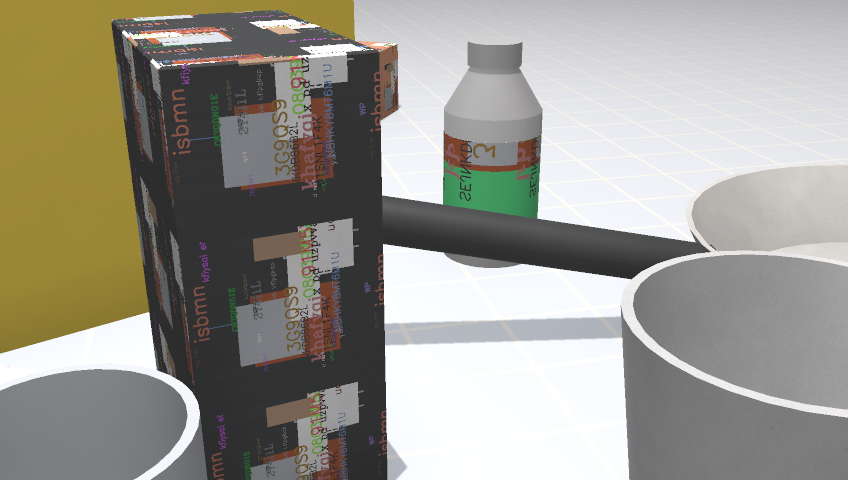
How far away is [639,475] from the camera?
0.223m

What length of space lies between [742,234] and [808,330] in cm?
26.3

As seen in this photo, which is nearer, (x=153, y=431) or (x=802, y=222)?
(x=153, y=431)

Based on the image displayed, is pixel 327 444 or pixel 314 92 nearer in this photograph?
pixel 314 92

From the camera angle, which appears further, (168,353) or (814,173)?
(814,173)

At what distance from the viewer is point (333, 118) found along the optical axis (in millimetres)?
260

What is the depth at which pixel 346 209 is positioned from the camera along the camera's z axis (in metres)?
0.272

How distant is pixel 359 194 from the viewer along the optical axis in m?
0.272

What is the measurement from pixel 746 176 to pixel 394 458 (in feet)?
0.976

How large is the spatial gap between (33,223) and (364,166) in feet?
0.682

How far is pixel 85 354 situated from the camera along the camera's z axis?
0.409 metres

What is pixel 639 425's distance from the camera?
21.6cm

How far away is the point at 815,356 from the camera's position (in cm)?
25.3

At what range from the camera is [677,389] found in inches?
7.67

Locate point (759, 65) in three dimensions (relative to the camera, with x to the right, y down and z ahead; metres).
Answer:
(0.410, -0.213, 1.071)

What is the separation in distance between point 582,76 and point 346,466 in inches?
30.74

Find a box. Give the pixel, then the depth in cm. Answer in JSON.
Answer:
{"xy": [262, 235], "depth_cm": 26.3}

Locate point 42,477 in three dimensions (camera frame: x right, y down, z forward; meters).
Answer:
(-0.106, 0.066, 0.244)
